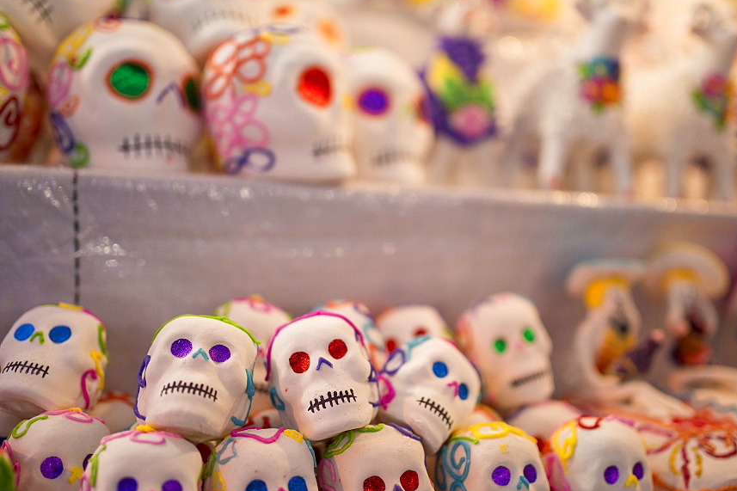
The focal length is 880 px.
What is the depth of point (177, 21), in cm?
46.6
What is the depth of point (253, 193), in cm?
44.4
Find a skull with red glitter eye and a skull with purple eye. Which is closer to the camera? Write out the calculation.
Skull with red glitter eye: pixel (388, 117), depth ~ 49.6 cm
Skull with purple eye: pixel (198, 377), depth ~ 33.5 cm
Compare the depths: 33.5 < 49.6
Closer to the camera: skull with purple eye
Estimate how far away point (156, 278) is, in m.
0.434
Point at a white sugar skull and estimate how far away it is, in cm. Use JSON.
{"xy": [278, 105], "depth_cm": 43.0}
